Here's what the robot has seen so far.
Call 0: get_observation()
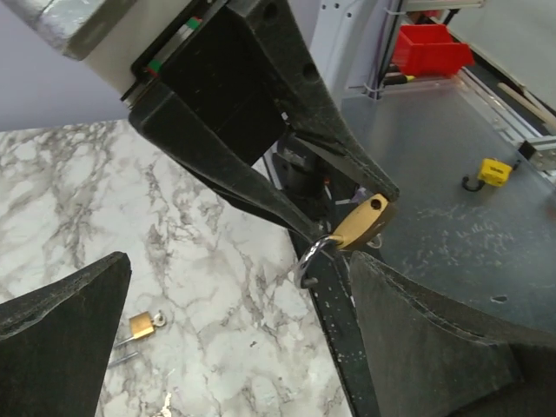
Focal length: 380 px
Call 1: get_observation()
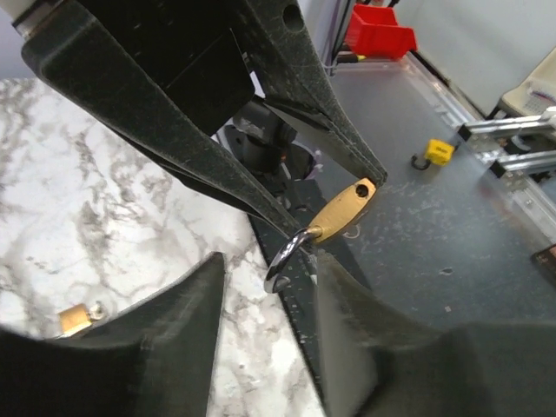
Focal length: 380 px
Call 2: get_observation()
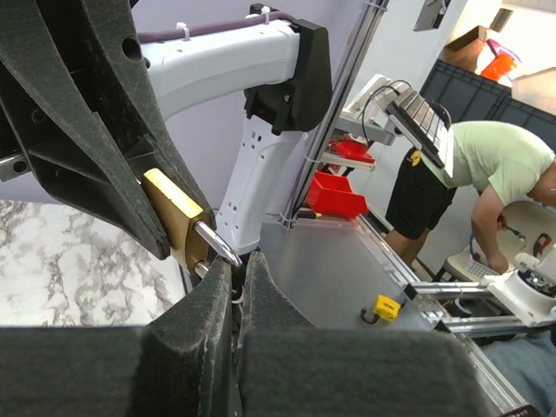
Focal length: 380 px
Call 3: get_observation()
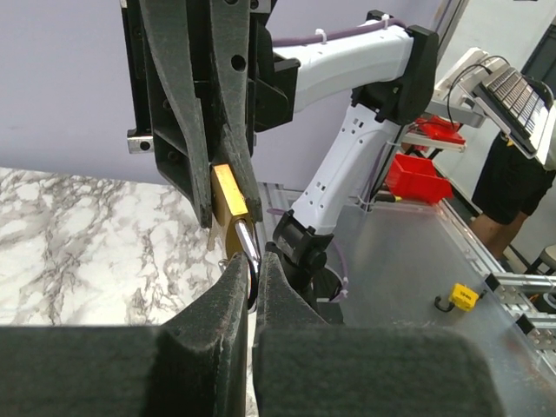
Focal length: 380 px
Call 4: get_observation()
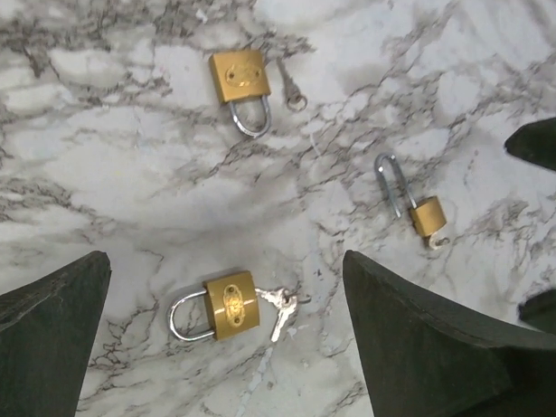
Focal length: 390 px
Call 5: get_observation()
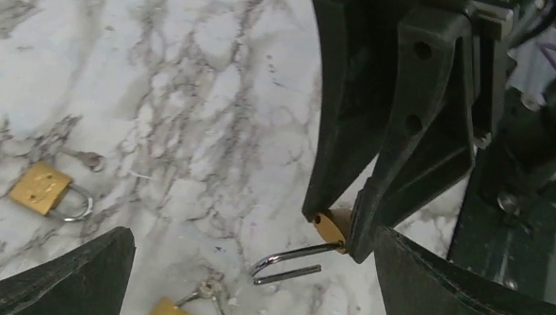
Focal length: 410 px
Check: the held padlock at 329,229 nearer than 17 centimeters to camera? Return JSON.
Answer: {"value": false}
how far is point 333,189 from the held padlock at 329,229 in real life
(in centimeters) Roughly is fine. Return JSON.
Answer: {"value_cm": 2}
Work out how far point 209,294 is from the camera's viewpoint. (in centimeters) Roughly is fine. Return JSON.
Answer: {"value_cm": 33}
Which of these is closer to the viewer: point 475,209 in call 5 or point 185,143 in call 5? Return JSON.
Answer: {"value": "point 185,143 in call 5"}
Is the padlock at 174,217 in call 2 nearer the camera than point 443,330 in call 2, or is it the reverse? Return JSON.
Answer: {"value": "padlock at 174,217 in call 2"}
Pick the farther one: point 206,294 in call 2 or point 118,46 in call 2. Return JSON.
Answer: {"value": "point 118,46 in call 2"}
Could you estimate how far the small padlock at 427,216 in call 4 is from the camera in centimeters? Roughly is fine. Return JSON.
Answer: {"value_cm": 34}
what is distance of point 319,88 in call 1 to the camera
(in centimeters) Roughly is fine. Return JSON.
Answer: {"value_cm": 14}
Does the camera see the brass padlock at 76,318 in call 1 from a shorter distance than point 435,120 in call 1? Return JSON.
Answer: {"value": true}
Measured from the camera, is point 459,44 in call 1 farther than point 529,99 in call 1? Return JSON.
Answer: {"value": true}
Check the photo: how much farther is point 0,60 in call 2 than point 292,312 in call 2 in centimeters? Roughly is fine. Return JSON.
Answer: {"value_cm": 5}
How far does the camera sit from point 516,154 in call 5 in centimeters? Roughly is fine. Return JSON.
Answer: {"value_cm": 50}
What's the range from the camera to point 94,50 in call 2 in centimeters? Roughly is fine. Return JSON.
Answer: {"value_cm": 15}
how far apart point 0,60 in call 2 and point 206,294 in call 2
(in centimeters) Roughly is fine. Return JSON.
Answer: {"value_cm": 12}
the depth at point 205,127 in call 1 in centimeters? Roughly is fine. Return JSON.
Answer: {"value_cm": 17}
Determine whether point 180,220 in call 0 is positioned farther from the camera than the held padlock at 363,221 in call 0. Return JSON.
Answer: {"value": true}
